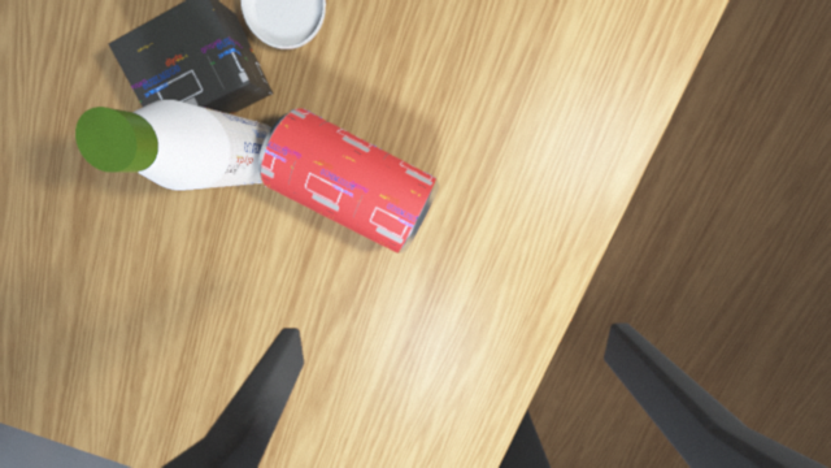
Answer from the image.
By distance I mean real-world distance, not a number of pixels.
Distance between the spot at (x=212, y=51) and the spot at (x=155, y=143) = 11.4 cm
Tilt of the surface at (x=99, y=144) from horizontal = 0°
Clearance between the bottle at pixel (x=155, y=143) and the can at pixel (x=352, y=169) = 0.6 cm
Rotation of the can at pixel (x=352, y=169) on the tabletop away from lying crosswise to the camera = 27°
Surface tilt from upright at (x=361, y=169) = 62°
